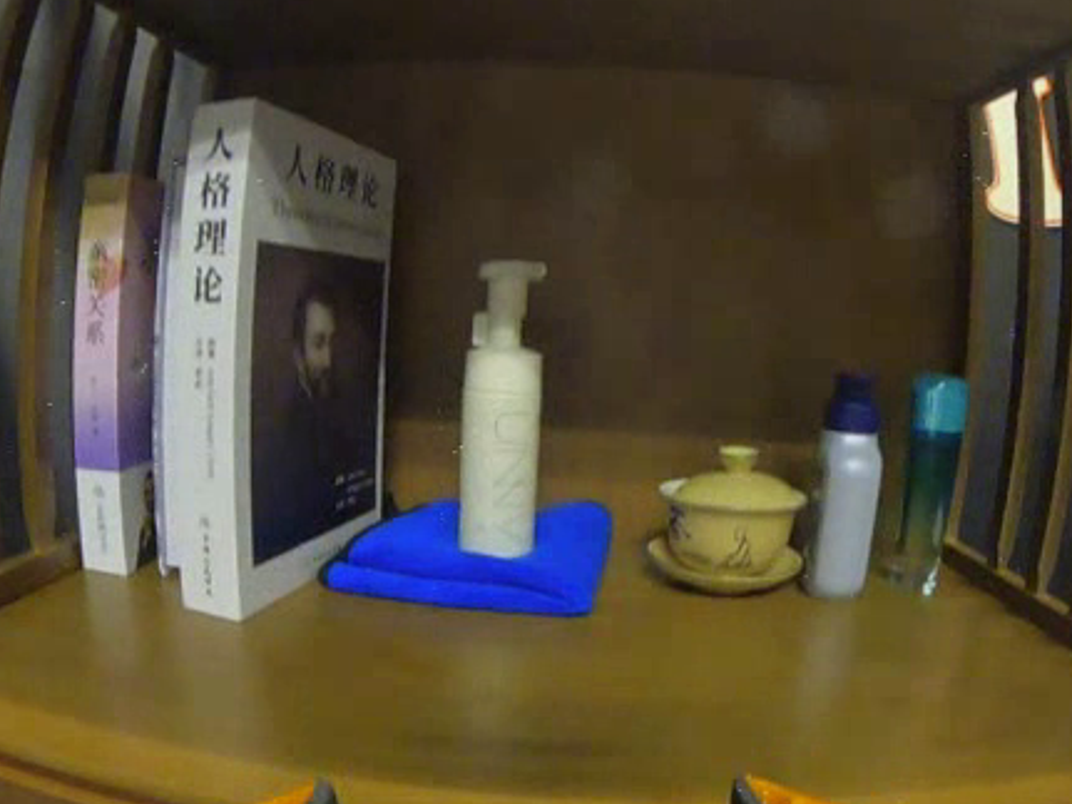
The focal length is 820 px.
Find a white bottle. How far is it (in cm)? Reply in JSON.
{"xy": [506, 372], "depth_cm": 42.5}
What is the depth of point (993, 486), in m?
0.462
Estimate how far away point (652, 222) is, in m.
0.508
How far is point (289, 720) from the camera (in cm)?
27.0
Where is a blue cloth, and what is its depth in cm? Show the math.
Location: (406, 563)
Endpoints: (341, 557), (605, 557)
Span in the image = 605 - 341 = 264 px
Real span ~ 13.8 cm
Depth = focal length * real span / span in the image = 820 * 13.8 / 264 = 42.9 cm
